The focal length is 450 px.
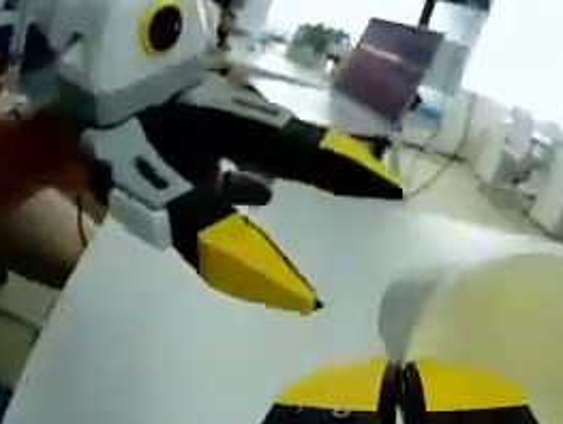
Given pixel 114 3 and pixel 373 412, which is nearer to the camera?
pixel 373 412

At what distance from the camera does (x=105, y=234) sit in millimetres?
488

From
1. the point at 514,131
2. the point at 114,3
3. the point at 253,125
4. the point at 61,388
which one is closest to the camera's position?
the point at 114,3

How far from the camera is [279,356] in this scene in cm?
40.5

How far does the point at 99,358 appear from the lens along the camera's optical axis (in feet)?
1.10

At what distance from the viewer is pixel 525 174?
411.1cm

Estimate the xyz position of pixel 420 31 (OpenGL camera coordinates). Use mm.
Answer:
(297, 399, -907)

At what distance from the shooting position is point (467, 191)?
13.204 feet

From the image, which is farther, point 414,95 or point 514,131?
point 514,131

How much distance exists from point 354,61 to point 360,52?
0.03 metres

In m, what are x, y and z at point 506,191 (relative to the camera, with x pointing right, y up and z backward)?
(2.278, 0.179, -4.220)

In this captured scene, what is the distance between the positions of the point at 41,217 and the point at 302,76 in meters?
1.80

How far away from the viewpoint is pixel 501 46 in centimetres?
441.5

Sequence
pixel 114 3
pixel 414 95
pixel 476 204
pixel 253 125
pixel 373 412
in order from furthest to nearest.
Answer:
pixel 476 204, pixel 414 95, pixel 253 125, pixel 114 3, pixel 373 412

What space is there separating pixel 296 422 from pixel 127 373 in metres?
0.29

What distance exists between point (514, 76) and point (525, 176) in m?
1.30

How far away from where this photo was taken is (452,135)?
15.640 feet

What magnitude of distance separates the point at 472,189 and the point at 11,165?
4.38 meters

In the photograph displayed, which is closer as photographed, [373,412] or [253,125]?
[373,412]

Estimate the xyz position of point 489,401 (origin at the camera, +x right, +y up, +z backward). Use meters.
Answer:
(0.043, -0.043, -0.086)

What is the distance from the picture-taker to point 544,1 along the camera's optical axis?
165.35 inches

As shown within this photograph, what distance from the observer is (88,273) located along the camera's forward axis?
0.42 m

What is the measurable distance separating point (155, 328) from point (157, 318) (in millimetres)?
14
